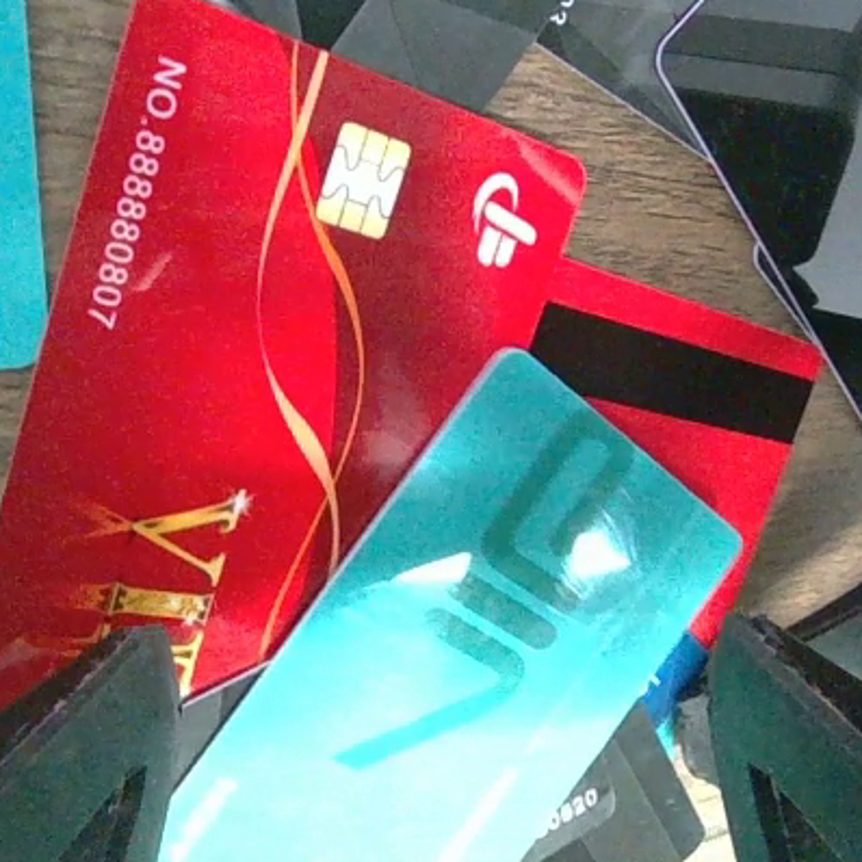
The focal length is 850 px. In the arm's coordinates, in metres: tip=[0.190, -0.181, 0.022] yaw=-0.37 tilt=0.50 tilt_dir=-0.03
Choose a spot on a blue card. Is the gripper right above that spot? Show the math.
Blue card: pixel (533, 568)
Where the gripper would land: (393, 613)
Offset right in the image ~ 0.021 m
Offset up in the image ~ 0.001 m
Image right, in the arm's axes = (cos(yaw), sin(yaw)) = (cos(-0.37), sin(-0.37)) = (0.932, -0.362)
Image up, in the arm's axes = (-sin(yaw), cos(yaw)) = (0.362, 0.932)
Move = offset right * image right + offset up * image up = 0.021 * (0.932, -0.362) + 0.001 * (0.362, 0.932) = (0.020, -0.007) m
Target = tip + move = (0.190, -0.181) + (0.020, -0.007) = (0.210, -0.188) m
Distance to move = sqrt(0.020**2 + (-0.007)**2) = 0.021 m
Lined up (within 0.02 m)? 0.021 >= 0.02, so no
